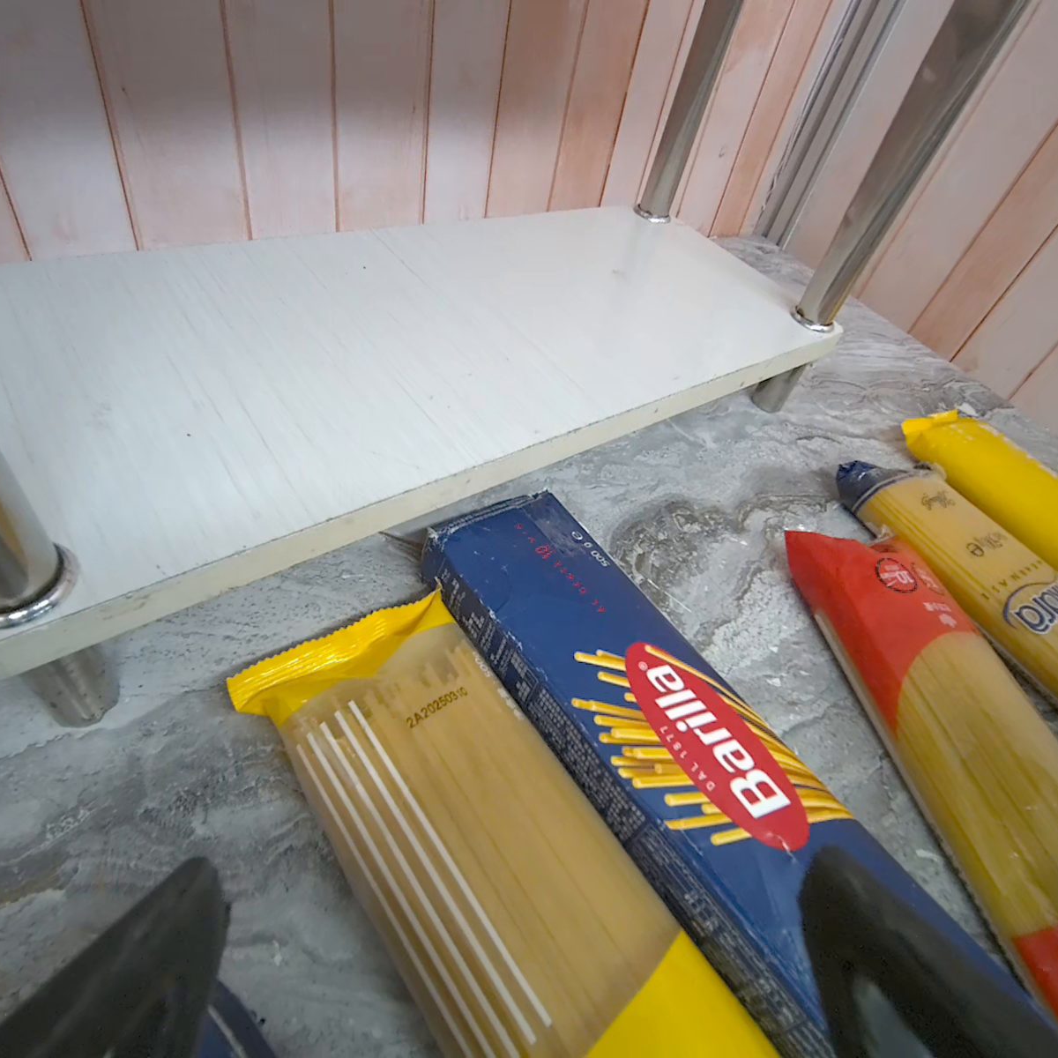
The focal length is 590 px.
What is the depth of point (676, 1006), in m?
0.170
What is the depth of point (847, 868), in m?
0.086
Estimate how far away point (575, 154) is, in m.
0.561
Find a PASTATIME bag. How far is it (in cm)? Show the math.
Position in the image: (487, 825)
Edges: (389, 953), (592, 804)
Apparent span = sqrt((592 - 389)^2 + (953 - 804)^2) = 252 px
Actual span ≈ 7.7 cm
Depth = focal length * actual span / apparent span = 590 * 7.7 / 252 = 18.0 cm
